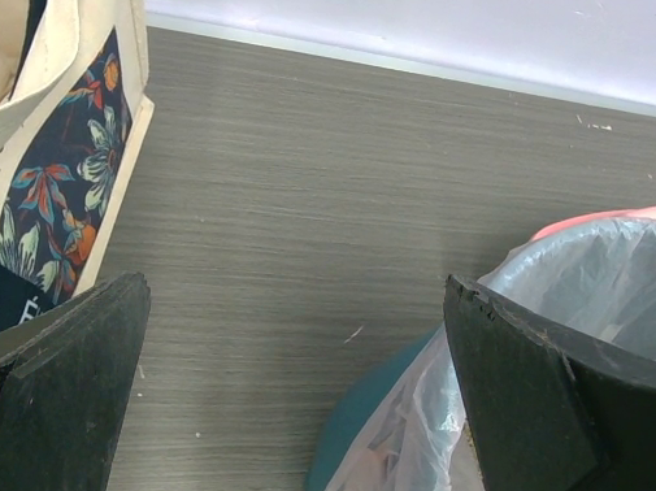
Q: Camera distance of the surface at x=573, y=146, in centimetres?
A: The surface at x=573, y=146 lies at roughly 65.0 centimetres from the camera.
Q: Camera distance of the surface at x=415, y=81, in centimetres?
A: The surface at x=415, y=81 lies at roughly 61.8 centimetres from the camera.
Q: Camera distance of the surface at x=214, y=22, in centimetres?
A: The surface at x=214, y=22 lies at roughly 57.0 centimetres from the camera.
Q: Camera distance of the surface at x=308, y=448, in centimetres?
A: The surface at x=308, y=448 lies at roughly 42.2 centimetres from the camera.
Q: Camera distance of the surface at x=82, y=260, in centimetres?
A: The surface at x=82, y=260 lies at roughly 36.9 centimetres from the camera.
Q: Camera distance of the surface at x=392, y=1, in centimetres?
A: The surface at x=392, y=1 lies at roughly 57.2 centimetres from the camera.
